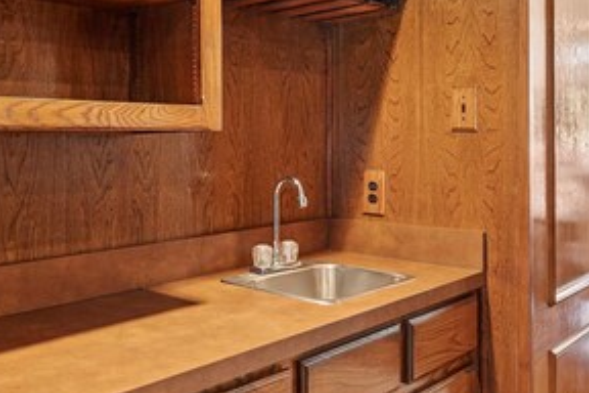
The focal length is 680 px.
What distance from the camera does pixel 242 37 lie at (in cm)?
207

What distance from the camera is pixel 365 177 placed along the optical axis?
229 centimetres

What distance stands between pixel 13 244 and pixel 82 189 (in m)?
0.21

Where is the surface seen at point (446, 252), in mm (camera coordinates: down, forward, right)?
(164, 2062, 457)

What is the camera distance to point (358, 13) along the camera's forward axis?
2.16 meters

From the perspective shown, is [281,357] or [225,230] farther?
[225,230]

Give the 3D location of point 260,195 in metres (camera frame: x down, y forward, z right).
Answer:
(-0.01, 2.16, -0.11)

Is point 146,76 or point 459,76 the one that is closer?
point 146,76

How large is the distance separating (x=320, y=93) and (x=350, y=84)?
110 millimetres

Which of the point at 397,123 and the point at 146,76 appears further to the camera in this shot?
the point at 397,123

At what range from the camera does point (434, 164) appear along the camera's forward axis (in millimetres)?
2092

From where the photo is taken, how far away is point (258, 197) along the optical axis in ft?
7.06

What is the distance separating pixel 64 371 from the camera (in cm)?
118

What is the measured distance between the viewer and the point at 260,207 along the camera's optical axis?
7.09 ft

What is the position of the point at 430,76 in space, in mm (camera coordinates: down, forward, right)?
(-373, 2083, 421)

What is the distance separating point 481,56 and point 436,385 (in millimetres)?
923

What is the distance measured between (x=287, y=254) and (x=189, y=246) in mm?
298

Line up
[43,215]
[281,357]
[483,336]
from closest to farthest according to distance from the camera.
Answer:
[281,357], [43,215], [483,336]

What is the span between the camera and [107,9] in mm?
1666

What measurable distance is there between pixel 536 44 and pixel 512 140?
0.28 m

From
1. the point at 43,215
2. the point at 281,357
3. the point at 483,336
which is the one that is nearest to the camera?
the point at 281,357

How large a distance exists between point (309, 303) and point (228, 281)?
0.35 metres

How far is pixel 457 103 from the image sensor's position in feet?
6.61
